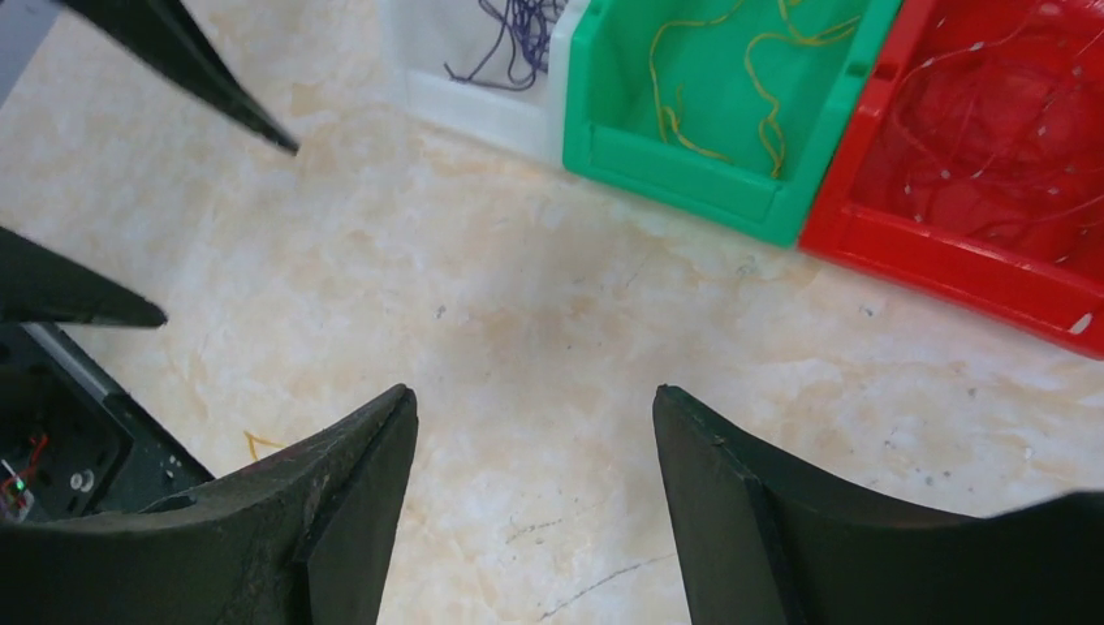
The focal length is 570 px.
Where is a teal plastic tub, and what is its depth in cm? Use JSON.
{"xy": [749, 194], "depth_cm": 24.9}
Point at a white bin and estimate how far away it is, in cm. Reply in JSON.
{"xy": [439, 31], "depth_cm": 32.5}
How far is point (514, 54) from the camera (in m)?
0.344
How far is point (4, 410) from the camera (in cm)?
38.6
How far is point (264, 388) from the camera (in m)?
0.358
